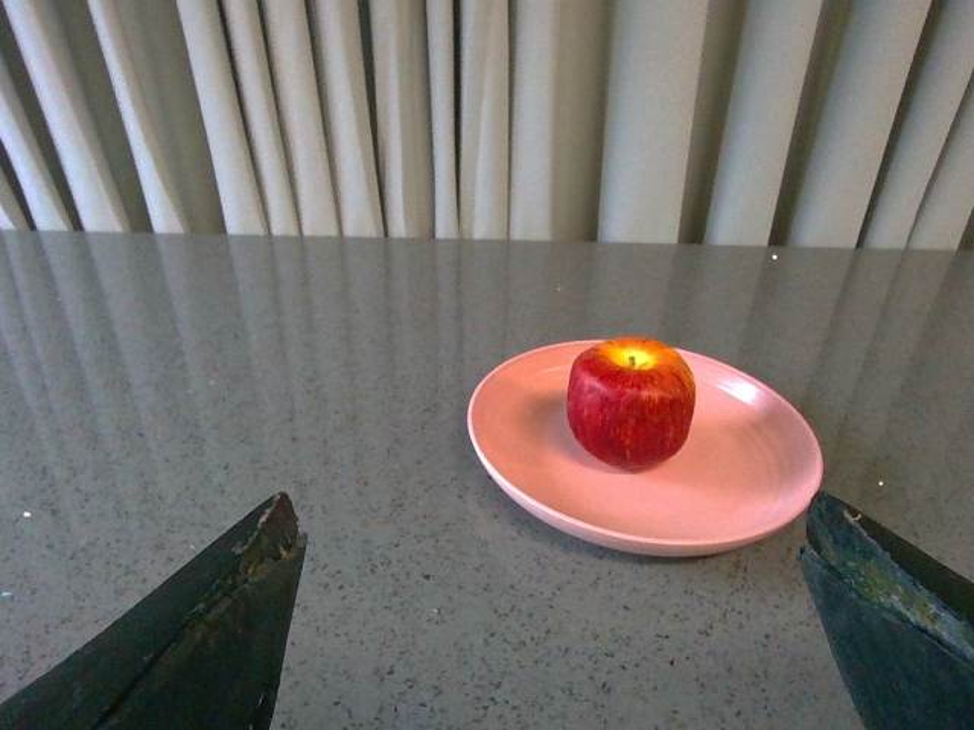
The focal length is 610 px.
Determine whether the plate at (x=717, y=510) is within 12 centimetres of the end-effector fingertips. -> no
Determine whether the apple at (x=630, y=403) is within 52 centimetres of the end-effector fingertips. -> yes
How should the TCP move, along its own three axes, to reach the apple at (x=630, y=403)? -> 6.3 centimetres right, 9.5 centimetres down, 17.7 centimetres forward
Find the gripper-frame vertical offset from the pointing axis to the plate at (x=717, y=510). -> 14.8 centimetres down
